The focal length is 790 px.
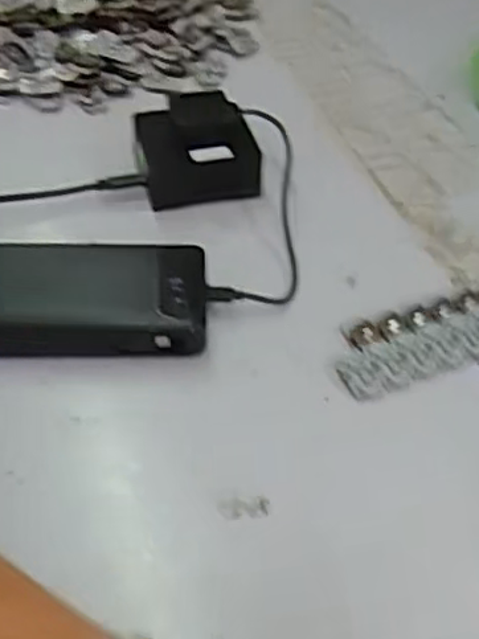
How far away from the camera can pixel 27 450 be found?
1.318ft

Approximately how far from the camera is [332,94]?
0.65 meters

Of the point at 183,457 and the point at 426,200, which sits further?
the point at 426,200

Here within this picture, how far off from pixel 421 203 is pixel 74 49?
300 mm

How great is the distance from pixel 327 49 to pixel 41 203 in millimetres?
315

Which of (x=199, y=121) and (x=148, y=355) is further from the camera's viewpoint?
(x=199, y=121)

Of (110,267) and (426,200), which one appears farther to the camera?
(426,200)

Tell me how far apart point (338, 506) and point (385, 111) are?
0.37m

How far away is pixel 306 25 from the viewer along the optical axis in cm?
73.4

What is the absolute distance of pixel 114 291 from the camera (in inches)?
17.54

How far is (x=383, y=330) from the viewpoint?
0.46m

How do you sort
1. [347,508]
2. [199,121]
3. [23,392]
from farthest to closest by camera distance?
[199,121] > [23,392] > [347,508]

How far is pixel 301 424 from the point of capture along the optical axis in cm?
41.9

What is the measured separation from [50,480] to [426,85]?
0.47m

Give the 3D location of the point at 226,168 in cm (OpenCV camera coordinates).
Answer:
(-0.7, -9.9, 53.2)

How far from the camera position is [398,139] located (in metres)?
0.61

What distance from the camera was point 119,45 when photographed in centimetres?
66.1

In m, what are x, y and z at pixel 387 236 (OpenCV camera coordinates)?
(0.100, -0.055, 0.532)

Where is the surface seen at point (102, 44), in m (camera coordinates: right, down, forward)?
(-0.108, -0.218, 0.656)

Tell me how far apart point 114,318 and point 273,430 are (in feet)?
0.35

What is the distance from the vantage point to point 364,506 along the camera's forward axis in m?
0.38

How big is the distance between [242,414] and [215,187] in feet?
0.60

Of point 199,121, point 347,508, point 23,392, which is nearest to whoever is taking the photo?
point 347,508
